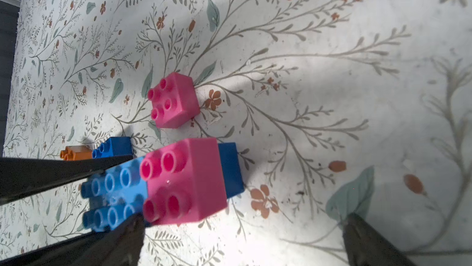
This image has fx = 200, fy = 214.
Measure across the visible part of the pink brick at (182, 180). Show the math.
True size: about 3.6 cm
Edge pixels: (147, 184), (222, 177)
Size in pixels = sqrt((222 - 147)^2 + (184 - 177)^2) = 75 px
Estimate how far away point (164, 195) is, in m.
0.090
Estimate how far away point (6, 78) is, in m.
0.545
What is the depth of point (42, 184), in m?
0.096
